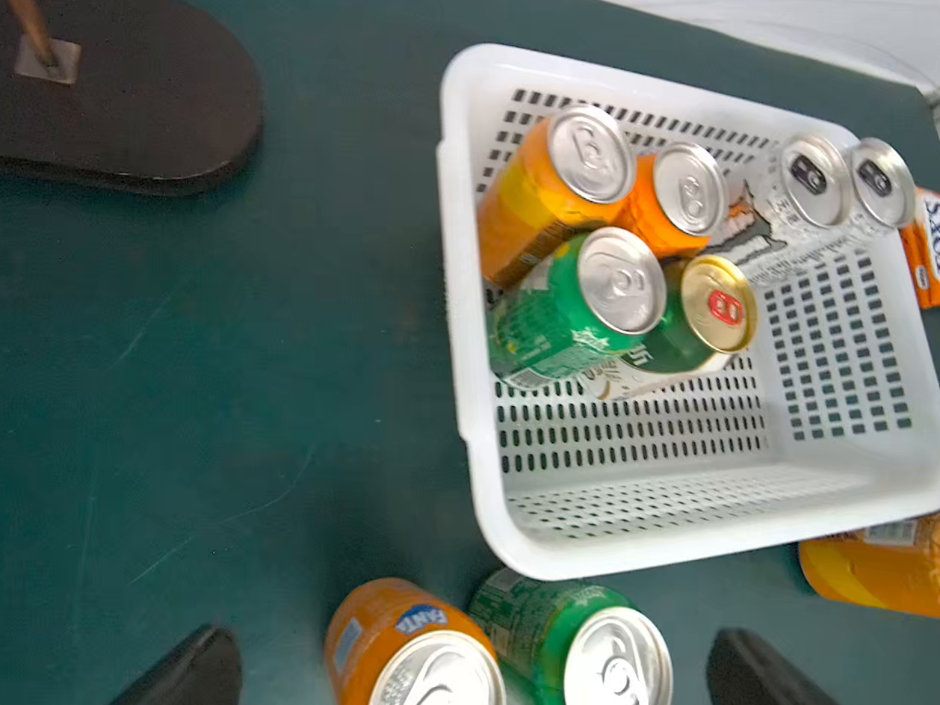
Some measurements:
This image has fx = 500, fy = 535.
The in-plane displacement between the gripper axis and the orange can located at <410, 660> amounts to two centimetres left and eight centimetres down.
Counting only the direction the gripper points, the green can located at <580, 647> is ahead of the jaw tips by eight centimetres.
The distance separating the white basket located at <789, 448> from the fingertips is forty-one centimetres.
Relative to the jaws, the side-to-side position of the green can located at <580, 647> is four centimetres right.
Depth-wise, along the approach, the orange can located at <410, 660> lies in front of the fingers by six centimetres.
